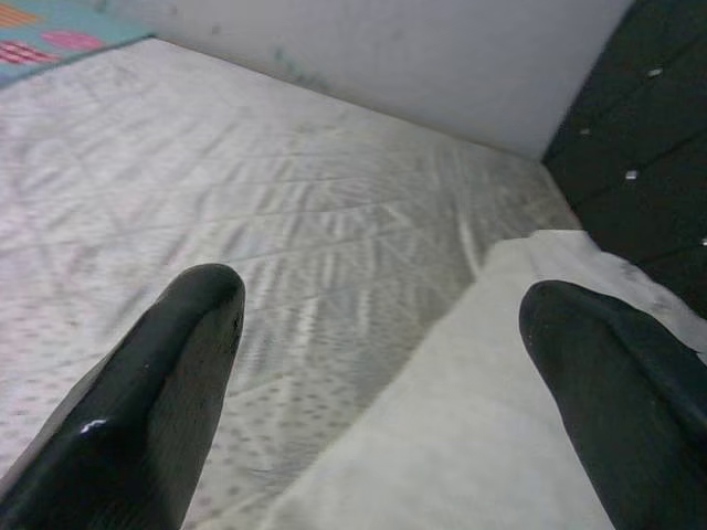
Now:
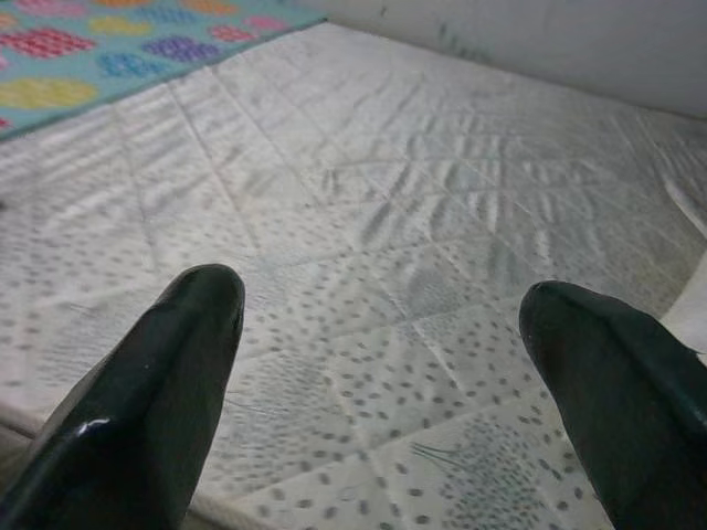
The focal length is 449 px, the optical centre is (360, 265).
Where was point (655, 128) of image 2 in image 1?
[468, 164]
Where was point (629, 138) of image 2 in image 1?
[439, 177]
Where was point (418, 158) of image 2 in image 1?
[203, 220]
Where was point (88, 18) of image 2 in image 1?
out of view
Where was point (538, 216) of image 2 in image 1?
[314, 283]
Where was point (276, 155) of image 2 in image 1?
[26, 228]
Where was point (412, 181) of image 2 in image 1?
[185, 252]
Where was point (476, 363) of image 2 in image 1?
hidden
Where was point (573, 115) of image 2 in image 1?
[394, 151]
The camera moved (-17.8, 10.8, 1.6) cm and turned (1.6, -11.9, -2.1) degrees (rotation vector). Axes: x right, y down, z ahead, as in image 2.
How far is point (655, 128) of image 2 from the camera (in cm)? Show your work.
In image 1: (468, 164)
Lens distortion: small
Without the rotation = (468, 164) rotated by (-1.6, 11.9, 2.1) degrees = (576, 176)
Shift in x = 576 - 655 = -79 px
Pixels from centre = 576 - 360 = 216 px
Depth = (focal length * move right - pixels from centre * move ahead) / shift = (449 * (-17.8) - 216 * 1.6) / (-79) = (-7992.2 - 345.6) / (-79) = -8337.8 / (-79) = 105.5 cm
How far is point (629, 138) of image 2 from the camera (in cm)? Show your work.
In image 1: (439, 177)
Lens distortion: small
Without the rotation = (439, 177) rotated by (-1.6, 11.9, 2.1) degrees = (543, 190)
Shift in x = 543 - 629 = -86 px
Pixels from centre = 543 - 360 = 183 px
Depth = (focal length * move right - pixels from centre * move ahead) / shift = (449 * (-17.8) - 183 * 1.6) / (-86) = (-7992.2 - 292.8) / (-86) = -8285 / (-86) = 96.3 cm
